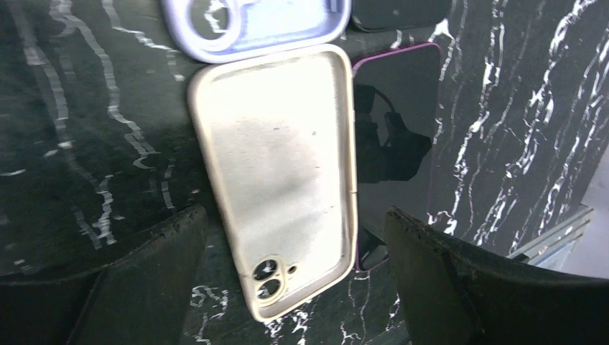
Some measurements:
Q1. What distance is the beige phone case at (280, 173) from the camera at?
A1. 163 millimeters

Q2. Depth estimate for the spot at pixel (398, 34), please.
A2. 168 millimeters

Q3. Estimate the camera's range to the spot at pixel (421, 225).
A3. 114 millimeters

